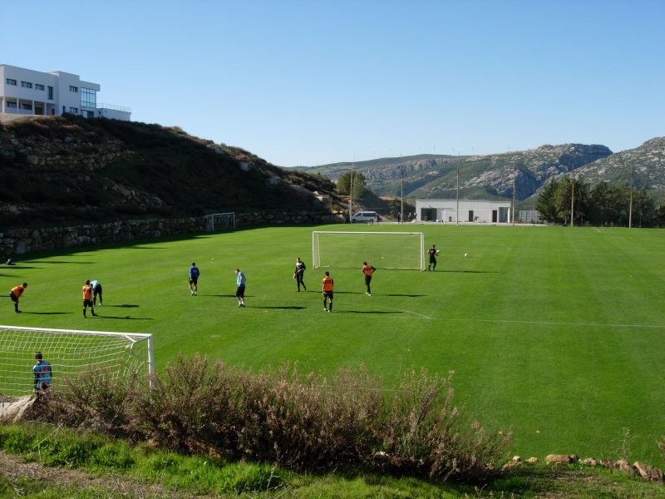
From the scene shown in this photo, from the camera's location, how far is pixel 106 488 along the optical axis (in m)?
7.74

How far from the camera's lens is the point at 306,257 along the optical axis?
40656mm

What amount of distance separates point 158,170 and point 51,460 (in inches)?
2723

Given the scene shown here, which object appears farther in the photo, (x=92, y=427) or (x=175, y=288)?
(x=175, y=288)

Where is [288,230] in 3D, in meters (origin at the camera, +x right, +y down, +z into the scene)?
(-4.47, -1.91, 63.44)

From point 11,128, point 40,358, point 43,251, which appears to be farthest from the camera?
point 11,128

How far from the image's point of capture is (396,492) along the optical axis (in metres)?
7.72

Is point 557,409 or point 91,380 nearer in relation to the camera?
point 91,380

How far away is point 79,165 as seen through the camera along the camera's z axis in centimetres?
6456

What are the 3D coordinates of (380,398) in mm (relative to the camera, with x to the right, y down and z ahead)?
(697, 2176, 9039)

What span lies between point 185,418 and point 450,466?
3785 millimetres

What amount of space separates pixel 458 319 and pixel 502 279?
10.4 m

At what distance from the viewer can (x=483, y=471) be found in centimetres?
852

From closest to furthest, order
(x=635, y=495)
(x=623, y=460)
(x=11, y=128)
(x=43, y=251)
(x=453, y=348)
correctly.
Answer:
(x=635, y=495), (x=623, y=460), (x=453, y=348), (x=43, y=251), (x=11, y=128)

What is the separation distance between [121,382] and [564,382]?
35.5 ft

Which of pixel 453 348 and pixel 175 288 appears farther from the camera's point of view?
pixel 175 288

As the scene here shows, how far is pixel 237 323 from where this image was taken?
70.6 ft

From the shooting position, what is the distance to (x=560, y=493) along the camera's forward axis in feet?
26.7

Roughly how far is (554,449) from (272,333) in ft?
34.2

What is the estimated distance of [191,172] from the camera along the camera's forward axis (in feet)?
261

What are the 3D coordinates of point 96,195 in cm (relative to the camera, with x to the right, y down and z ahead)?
(-2194, -507, 5772)

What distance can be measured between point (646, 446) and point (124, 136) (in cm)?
7768

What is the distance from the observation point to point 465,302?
25.7 metres
